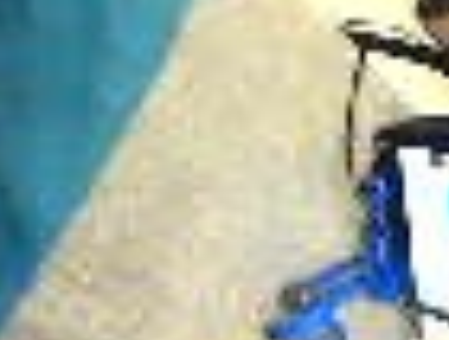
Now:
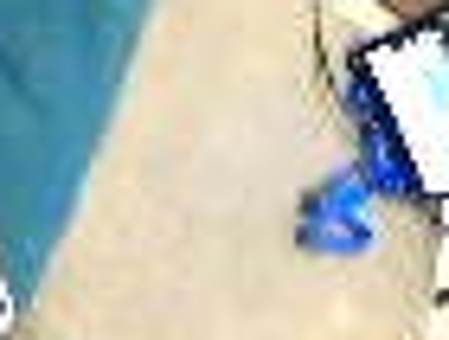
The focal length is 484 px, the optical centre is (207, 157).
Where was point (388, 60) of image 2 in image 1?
[422, 170]
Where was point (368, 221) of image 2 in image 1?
[347, 323]
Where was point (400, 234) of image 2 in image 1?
[375, 337]
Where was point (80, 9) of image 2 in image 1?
[81, 50]
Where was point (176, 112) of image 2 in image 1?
[169, 178]
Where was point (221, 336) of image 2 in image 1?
out of view
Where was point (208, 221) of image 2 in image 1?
[177, 303]
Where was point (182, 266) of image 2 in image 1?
out of view
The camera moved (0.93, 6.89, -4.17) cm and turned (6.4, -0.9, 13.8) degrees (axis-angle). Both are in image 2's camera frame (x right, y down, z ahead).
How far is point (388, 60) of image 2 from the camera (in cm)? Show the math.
Match in image 1: (422, 170)
Lens distortion: too large to triangulate
Estimated depth: about 32.6 cm
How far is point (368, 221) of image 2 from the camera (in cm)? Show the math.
Match in image 1: (347, 323)
Lens distortion: too large to triangulate
Estimated depth: about 33.9 cm
